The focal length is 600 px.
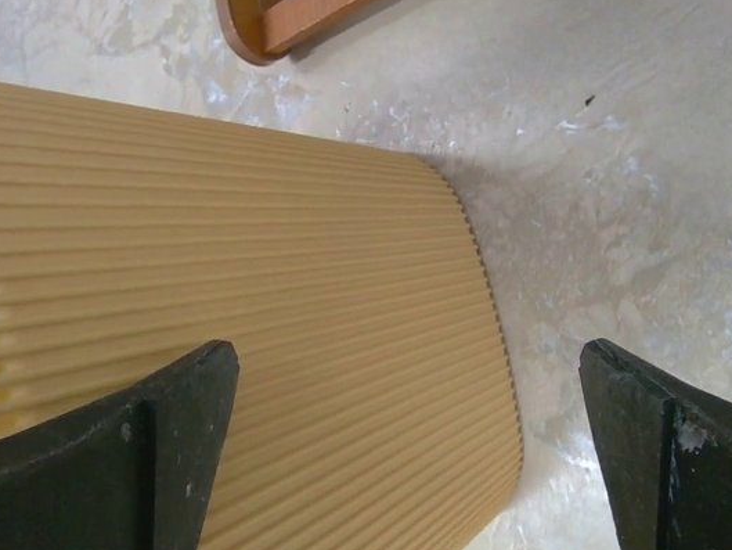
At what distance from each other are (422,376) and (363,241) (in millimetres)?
55

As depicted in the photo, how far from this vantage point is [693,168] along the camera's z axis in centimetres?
20.8

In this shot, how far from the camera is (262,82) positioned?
370 millimetres

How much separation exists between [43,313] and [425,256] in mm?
144

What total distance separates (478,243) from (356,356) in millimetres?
102

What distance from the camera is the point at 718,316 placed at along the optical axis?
208mm

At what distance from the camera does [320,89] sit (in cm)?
33.6

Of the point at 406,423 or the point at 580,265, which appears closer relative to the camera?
the point at 406,423

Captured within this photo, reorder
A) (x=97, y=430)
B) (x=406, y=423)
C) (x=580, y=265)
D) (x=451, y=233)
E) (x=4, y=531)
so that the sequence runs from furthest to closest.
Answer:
(x=451, y=233)
(x=580, y=265)
(x=406, y=423)
(x=97, y=430)
(x=4, y=531)

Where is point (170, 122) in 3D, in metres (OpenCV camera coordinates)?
(-0.059, -0.046, 0.188)

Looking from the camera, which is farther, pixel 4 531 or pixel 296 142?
pixel 296 142

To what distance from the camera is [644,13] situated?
21.4 centimetres

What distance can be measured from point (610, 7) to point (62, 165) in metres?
0.197

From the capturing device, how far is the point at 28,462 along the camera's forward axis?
0.078 m

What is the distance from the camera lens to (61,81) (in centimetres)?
56.4

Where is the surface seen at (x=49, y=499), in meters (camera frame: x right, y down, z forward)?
(-0.039, 0.028, 0.076)

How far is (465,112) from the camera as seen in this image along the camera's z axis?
0.896ft

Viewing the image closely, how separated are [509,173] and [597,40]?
0.063m

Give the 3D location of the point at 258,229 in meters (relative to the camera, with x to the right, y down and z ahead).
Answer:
(-0.034, -0.014, 0.192)

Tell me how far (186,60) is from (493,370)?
1.009ft

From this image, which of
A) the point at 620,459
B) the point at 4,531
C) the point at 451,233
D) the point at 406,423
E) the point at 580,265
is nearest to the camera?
the point at 4,531

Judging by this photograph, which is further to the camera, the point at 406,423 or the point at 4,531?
the point at 406,423

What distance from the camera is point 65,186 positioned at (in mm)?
157
